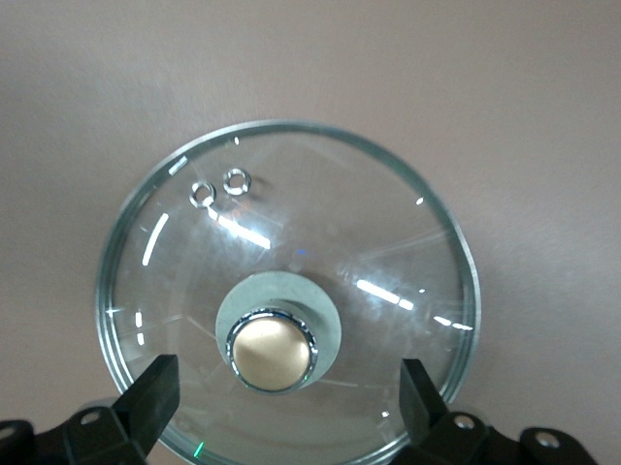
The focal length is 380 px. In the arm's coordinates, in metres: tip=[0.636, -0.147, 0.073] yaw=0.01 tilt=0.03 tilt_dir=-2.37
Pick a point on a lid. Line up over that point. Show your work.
Lid: at (281, 256)
Spot straight below the gripper: (292, 363)
Gap right in the image ≈ -0.011 m
Gap up in the image ≈ 0.042 m
Image right, in the arm's axes = (cos(yaw), sin(yaw)) = (cos(0.01), sin(0.01)) = (1.000, 0.010)
Image up, in the arm's axes = (-sin(yaw), cos(yaw)) = (-0.010, 1.000)
Move = gap right × image right + gap up × image up = -0.011 × (1.000, 0.010) + 0.042 × (-0.010, 1.000) = (-0.011, 0.042) m
New position = tip + move = (0.636, -0.147) + (-0.011, 0.042) = (0.625, -0.105) m
Length of the move = √((-0.011)² + 0.042²) = 0.043 m
Already lined up (within 0.02 m)? 0.043 ≥ 0.02, so no
